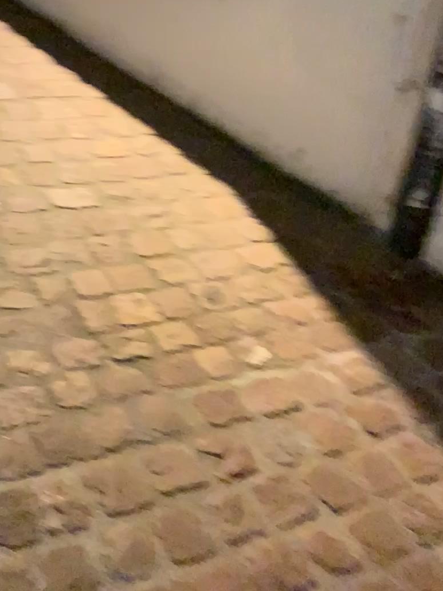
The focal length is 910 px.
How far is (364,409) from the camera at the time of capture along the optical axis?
6.09 feet

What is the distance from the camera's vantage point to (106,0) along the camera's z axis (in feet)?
9.04

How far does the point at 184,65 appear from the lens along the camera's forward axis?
8.62 feet

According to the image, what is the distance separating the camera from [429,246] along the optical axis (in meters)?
2.29

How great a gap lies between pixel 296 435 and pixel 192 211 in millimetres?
784

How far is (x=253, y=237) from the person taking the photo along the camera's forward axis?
7.50 feet

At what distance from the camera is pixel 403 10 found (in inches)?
83.3

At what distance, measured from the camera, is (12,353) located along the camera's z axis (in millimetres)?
1762

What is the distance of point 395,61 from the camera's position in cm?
217

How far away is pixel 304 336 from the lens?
2.01 meters

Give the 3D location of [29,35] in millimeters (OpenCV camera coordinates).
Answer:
(-624, -844, 2930)

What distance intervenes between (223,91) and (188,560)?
149 centimetres

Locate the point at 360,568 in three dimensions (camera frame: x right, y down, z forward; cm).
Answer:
(23, 45, 152)

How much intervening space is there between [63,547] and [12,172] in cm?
114

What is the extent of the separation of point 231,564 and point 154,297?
71 cm

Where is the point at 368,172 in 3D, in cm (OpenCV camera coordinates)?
(38, -31, 234)
